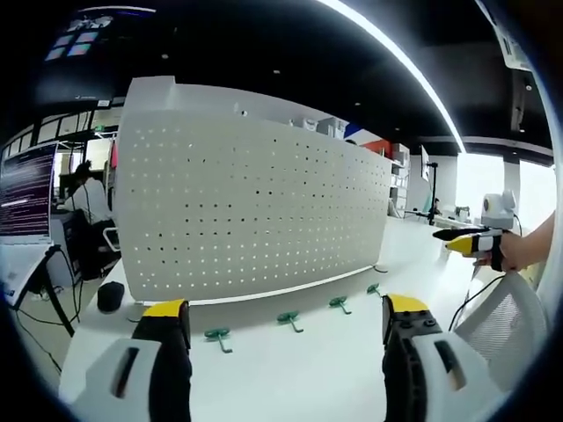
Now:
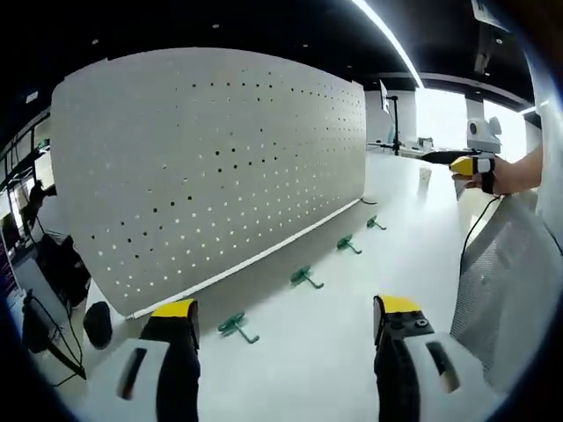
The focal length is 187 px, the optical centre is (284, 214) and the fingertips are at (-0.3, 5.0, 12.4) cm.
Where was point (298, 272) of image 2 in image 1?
[285, 314]
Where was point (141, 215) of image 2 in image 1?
[175, 234]
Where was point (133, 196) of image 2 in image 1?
[174, 217]
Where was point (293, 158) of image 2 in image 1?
[317, 219]
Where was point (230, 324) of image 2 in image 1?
[215, 334]
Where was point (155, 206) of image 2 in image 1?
[188, 231]
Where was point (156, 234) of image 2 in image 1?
[183, 251]
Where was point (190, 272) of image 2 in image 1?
[200, 288]
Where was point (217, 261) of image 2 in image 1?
[224, 288]
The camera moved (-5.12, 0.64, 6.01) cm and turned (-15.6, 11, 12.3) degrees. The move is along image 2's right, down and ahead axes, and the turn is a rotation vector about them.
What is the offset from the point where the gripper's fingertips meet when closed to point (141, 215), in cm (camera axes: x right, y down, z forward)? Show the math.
In image 1: (175, 234)
Lens distortion: too large to triangulate
Depth ≈ 18.9 cm
Right of the camera ≈ -18.5 cm
Down from the camera ≈ 0.1 cm
From the fingertips = (right, down, depth) - fingertips = (-18.5, 0.1, 18.9) - (-0.3, 5.0, 12.4) = (-18.2, -4.9, 6.5) cm
Is that point where the fingertips would close? no
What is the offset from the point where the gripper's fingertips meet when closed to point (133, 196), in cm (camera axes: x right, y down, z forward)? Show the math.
In image 1: (174, 217)
Lens distortion: too large to triangulate
Depth ≈ 17.6 cm
Right of the camera ≈ -18.9 cm
Down from the camera ≈ -2.3 cm
From the fingertips = (right, down, depth) - fingertips = (-18.9, -2.3, 17.6) - (-0.3, 5.0, 12.4) = (-18.6, -7.3, 5.2) cm
Is that point where the fingertips would close? no
